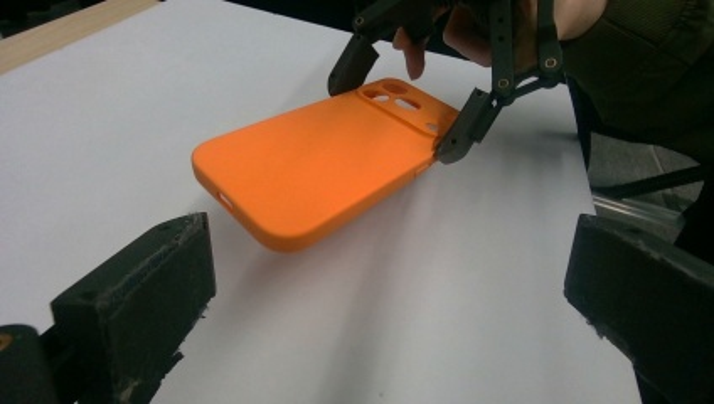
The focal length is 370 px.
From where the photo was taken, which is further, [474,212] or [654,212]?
[654,212]

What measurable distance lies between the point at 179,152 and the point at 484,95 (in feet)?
0.708

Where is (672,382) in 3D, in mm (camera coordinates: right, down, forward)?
(56, 32, 64)

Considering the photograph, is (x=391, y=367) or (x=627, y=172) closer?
(x=391, y=367)

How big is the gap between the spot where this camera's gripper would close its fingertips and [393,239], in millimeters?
132

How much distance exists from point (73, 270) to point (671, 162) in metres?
2.121

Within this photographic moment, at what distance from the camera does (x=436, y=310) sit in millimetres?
213

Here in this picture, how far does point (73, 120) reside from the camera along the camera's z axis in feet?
0.914

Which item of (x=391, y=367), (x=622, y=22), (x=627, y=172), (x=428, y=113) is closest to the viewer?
(x=391, y=367)

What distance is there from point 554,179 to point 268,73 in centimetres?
28.5

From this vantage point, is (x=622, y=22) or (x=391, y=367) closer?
(x=391, y=367)

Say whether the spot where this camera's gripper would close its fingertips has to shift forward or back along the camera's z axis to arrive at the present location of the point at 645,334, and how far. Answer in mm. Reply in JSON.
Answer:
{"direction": "back", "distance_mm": 45}

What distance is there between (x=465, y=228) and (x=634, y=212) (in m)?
1.440

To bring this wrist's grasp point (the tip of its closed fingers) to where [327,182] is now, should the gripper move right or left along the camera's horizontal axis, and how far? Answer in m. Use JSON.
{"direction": "left", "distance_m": 0.023}

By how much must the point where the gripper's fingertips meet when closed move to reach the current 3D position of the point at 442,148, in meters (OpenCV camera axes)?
(0.034, -0.035, 0.074)

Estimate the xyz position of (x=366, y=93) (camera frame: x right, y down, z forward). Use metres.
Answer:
(0.006, -0.069, 0.231)

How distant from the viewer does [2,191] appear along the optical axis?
22.6 cm

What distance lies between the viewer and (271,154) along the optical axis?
172 millimetres

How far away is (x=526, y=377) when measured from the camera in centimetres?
19.3

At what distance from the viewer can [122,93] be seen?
309 millimetres

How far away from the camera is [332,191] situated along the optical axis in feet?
0.521

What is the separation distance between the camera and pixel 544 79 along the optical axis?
179 millimetres

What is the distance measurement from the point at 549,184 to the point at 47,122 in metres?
0.400

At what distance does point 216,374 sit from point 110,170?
16.5cm

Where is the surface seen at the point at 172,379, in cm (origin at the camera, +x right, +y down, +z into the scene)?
(-8.6, 8.3, 16.9)

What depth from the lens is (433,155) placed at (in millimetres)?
192

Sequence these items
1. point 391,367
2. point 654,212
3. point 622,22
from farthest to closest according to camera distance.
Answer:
1. point 654,212
2. point 622,22
3. point 391,367
